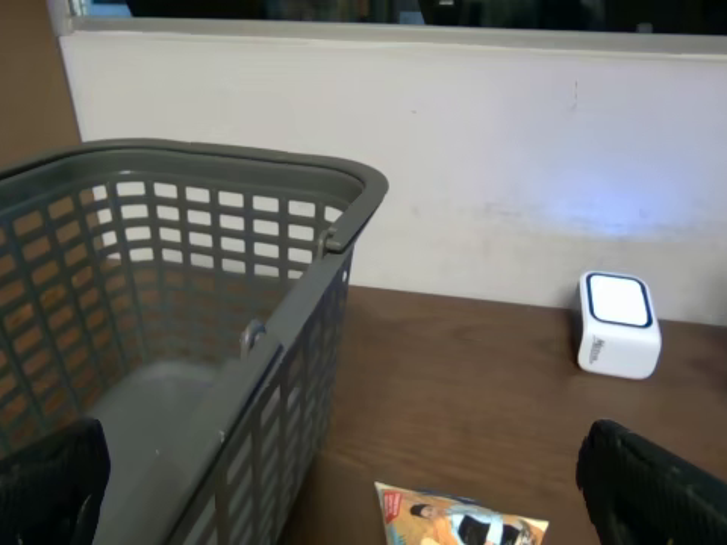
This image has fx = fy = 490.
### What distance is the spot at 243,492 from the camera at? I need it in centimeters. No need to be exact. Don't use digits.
Twenty-four centimetres

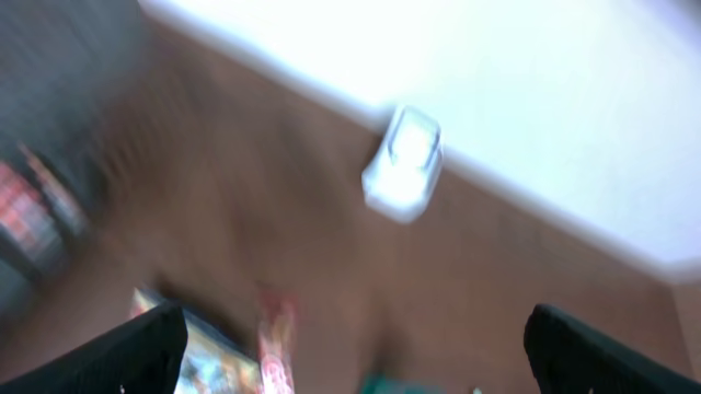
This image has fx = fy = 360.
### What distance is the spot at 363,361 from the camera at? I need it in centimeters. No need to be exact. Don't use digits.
Forty-six centimetres

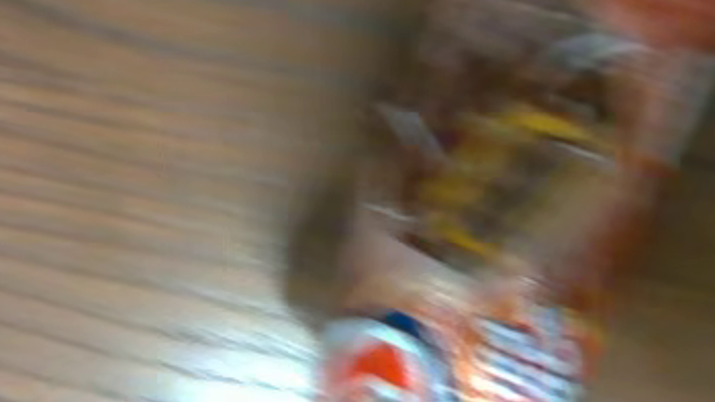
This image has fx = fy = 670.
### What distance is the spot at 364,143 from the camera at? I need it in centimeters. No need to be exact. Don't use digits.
Twelve centimetres

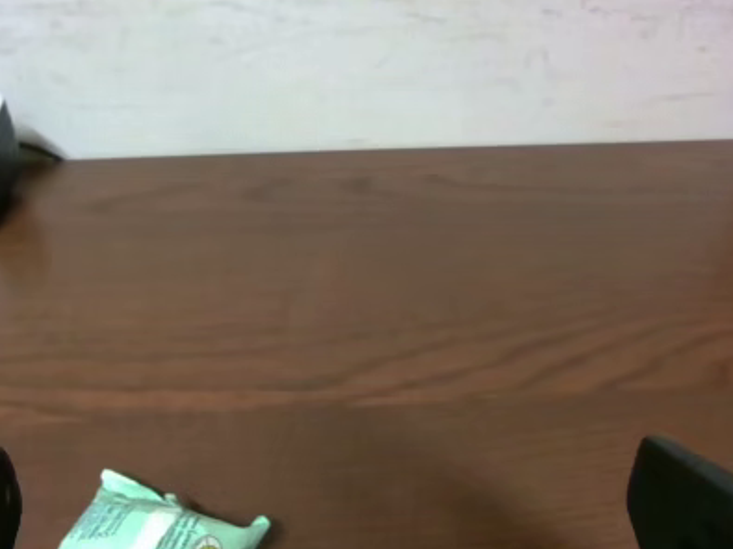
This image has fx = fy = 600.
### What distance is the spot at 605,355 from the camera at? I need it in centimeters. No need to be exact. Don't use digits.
Thirty-seven centimetres

